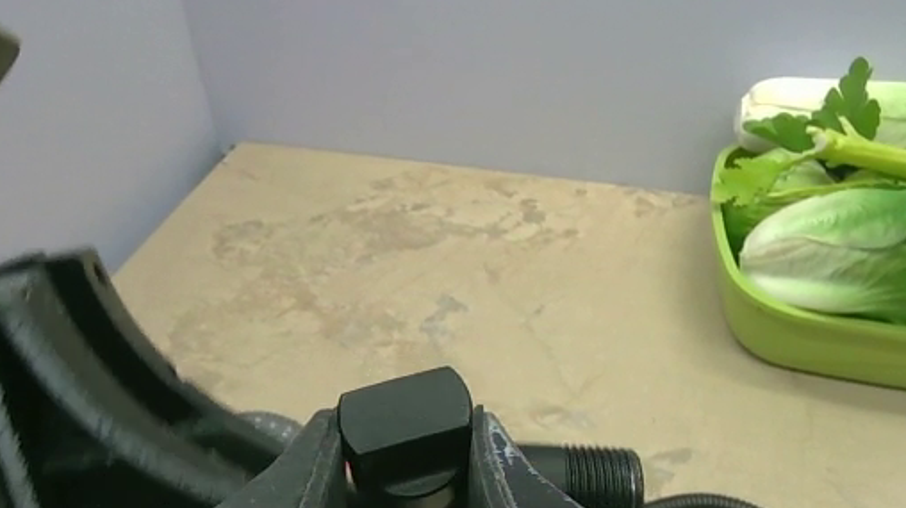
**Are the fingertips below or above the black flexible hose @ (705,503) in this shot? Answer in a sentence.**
The fingertips appear above the black flexible hose @ (705,503) in the shot.

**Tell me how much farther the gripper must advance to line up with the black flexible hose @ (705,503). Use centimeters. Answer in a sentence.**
For the fingertips to be even with the black flexible hose @ (705,503), the arm must advance 14.6 cm.

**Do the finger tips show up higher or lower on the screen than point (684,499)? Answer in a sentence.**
In the image, the finger tips appear higher than point (684,499).

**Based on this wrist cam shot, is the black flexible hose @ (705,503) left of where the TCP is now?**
no

